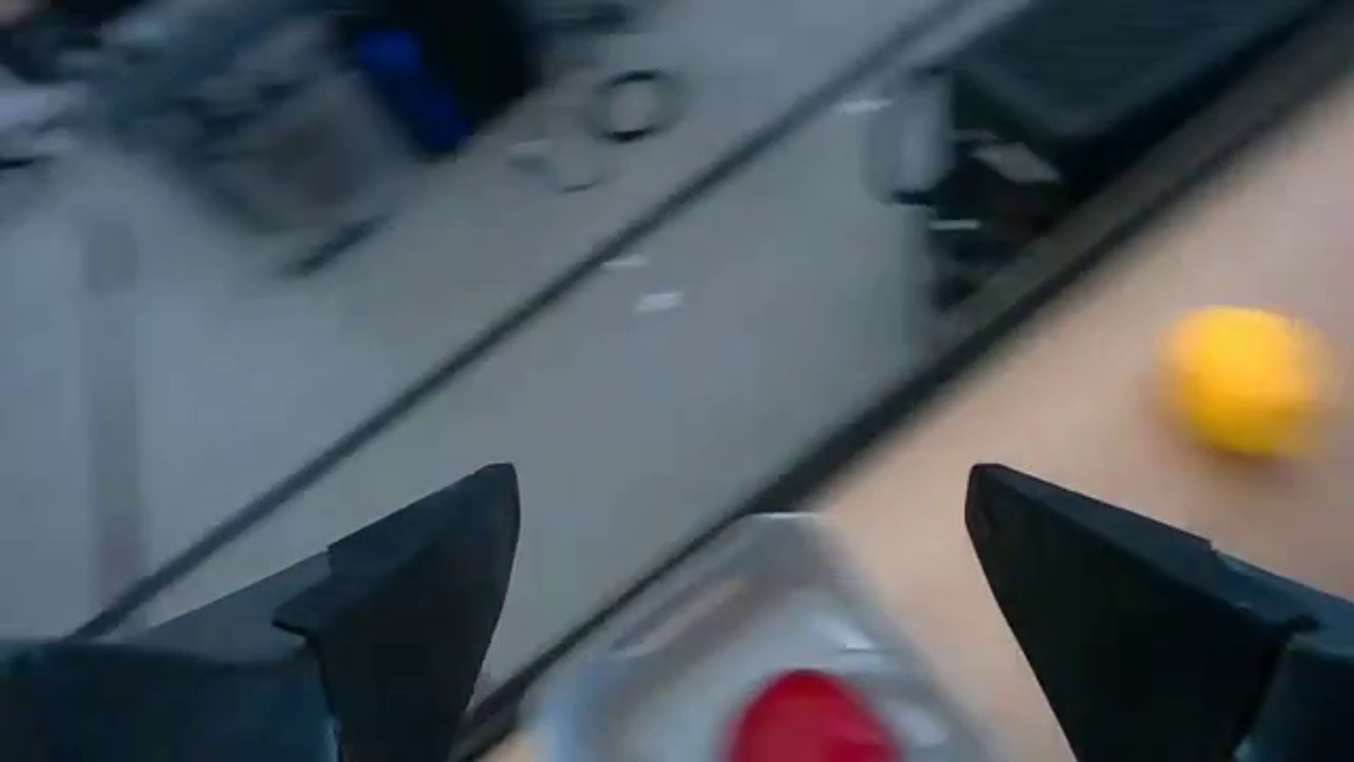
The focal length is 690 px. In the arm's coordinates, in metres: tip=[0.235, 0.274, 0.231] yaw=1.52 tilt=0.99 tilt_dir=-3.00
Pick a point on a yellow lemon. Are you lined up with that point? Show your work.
Yellow lemon: at (1249, 360)
Where the gripper would land, going straight down: (855, 717)
Error right in the picture ≈ 0.180 m
Error up in the picture ≈ 0.123 m
Picture right, in the arm's axes = (cos(yaw), sin(yaw)) = (cos(1.52), sin(1.52)) = (0.051, 0.999)
Picture up, in the arm's axes = (-sin(yaw), cos(yaw)) = (-0.999, 0.051)
Move = error right × picture right + error up × picture up = 0.180 × (0.051, 0.999) + 0.123 × (-0.999, 0.051) = (-0.114, 0.186) m
Target = tip + move = (0.235, 0.274) + (-0.114, 0.186) = (0.121, 0.460) m
Length of the move = √((-0.114)² + 0.186²) = 0.218 m
Lined up (within 0.02 m)? 0.218 ≥ 0.02, so no
